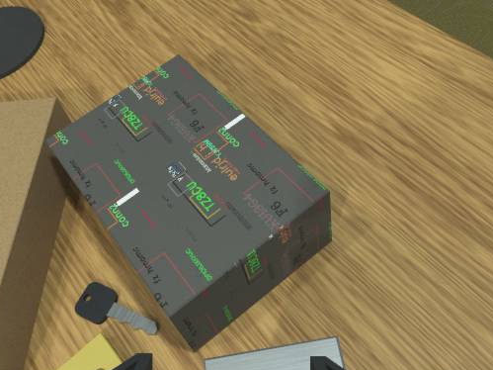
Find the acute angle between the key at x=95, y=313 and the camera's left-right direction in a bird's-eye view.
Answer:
26°
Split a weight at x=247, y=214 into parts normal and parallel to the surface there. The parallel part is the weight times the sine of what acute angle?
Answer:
0°
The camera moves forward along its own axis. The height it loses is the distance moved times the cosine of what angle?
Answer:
33°
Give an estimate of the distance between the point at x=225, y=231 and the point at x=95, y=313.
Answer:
9 cm
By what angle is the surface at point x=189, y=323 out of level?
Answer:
90°
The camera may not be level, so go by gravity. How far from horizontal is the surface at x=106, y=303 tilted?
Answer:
1°
